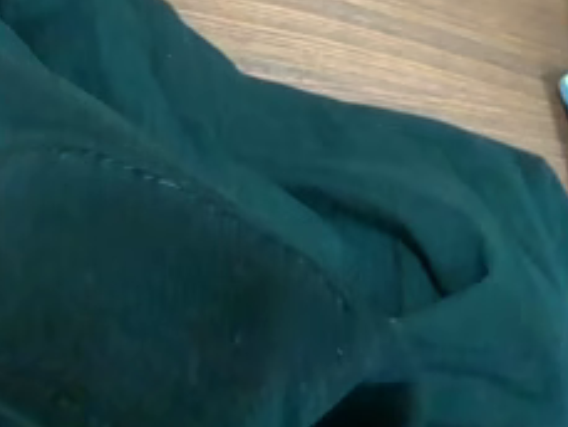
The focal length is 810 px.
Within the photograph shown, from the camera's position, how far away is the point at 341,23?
43.9 centimetres

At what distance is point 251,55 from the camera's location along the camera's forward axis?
0.398 m

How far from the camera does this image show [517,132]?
1.654 feet

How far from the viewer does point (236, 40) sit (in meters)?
0.395

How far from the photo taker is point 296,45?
0.418 m

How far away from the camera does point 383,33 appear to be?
1.498ft

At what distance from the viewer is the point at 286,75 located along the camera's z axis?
40.8 cm

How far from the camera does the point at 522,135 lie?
1.657 feet
